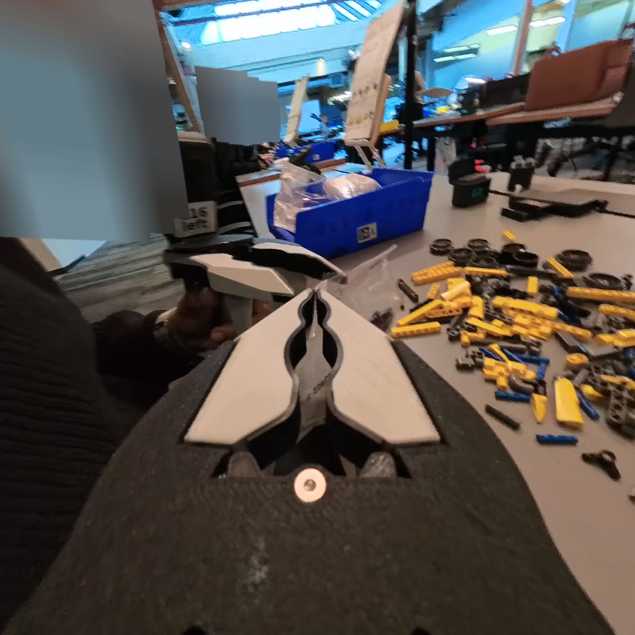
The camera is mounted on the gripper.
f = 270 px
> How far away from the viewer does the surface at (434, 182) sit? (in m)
0.866 m or so.
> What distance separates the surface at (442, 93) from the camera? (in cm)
Approximately 259.9 cm.
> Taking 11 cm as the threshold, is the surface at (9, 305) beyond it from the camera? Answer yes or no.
yes
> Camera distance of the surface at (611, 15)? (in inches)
Maybe 170.6 in.
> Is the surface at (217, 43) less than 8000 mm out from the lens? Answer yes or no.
yes
